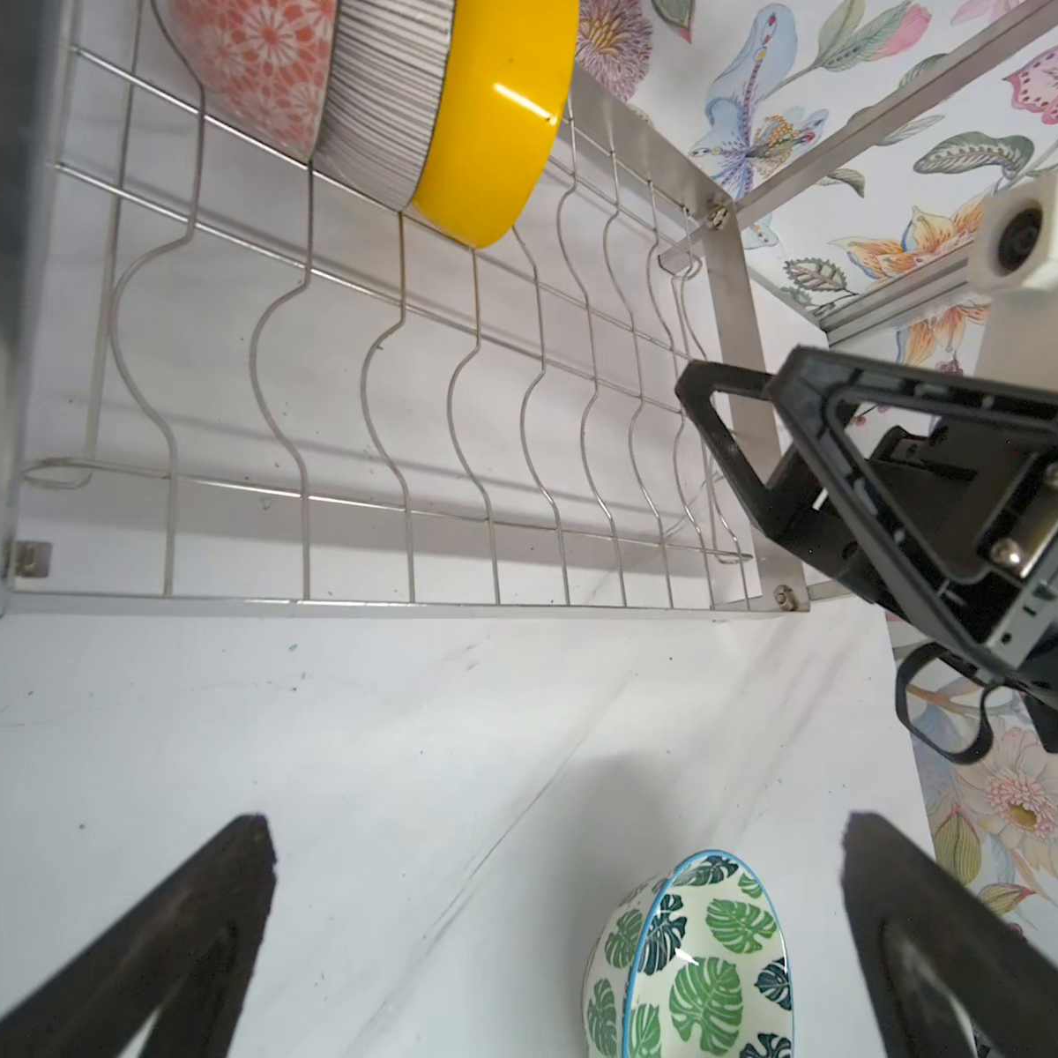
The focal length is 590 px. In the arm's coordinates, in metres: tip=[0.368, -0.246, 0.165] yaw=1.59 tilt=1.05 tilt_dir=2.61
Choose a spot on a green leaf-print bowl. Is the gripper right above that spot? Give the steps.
Green leaf-print bowl: pixel (688, 975)
Going straight down, the gripper lands at: (256, 805)
Offset right in the image: about 0.213 m
Offset up in the image: about -0.082 m
Image right, in the arm's axes = (cos(yaw), sin(yaw)) = (cos(1.59), sin(1.59)) = (-0.019, 1.000)
Image up, in the arm's axes = (-sin(yaw), cos(yaw)) = (-1.000, -0.019)
Move = offset right * image right + offset up * image up = 0.213 * (-0.019, 1.000) + (-0.082) * (-1.000, -0.019) = (0.078, 0.215) m
Goal = tip + move = (0.368, -0.246) + (0.078, 0.215) = (0.446, -0.031) m
Distance to move = sqrt(0.078^2 + 0.215^2) = 0.229 m
Lined up (within 0.02 m)? 0.229 >= 0.02, so no
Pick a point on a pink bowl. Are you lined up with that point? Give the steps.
Pink bowl: pixel (253, 46)
Going straight down, the gripper lands at: (256, 805)
Offset right in the image: about -0.060 m
Offset up in the image: about 0.193 m
Image right, in the arm's axes = (cos(yaw), sin(yaw)) = (cos(1.59), sin(1.59)) = (-0.019, 1.000)
Image up, in the arm's axes = (-sin(yaw), cos(yaw)) = (-1.000, -0.019)
Move = offset right * image right + offset up * image up = -0.060 * (-0.019, 1.000) + 0.193 * (-1.000, -0.019) = (-0.192, -0.064) m
Goal = tip + move = (0.368, -0.246) + (-0.192, -0.064) = (0.176, -0.310) m
Distance to move = sqrt((-0.192)^2 + (-0.064)^2) = 0.202 m
Lined up (within 0.02 m)? 0.202 >= 0.02, so no
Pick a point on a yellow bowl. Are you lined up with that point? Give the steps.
Yellow bowl: pixel (511, 41)
Going straight down, the gripper lands at: (256, 805)
Offset right in the image: about 0.005 m
Offset up in the image: about 0.223 m
Image right, in the arm's axes = (cos(yaw), sin(yaw)) = (cos(1.59), sin(1.59)) = (-0.019, 1.000)
Image up, in the arm's axes = (-sin(yaw), cos(yaw)) = (-1.000, -0.019)
Move = offset right * image right + offset up * image up = 0.005 * (-0.019, 1.000) + 0.223 * (-1.000, -0.019) = (-0.223, 0.001) m
Goal = tip + move = (0.368, -0.246) + (-0.223, 0.001) = (0.145, -0.245) m
Distance to move = sqrt((-0.223)^2 + 0.001^2) = 0.223 m
Lined up (within 0.02 m)? 0.223 >= 0.02, so no
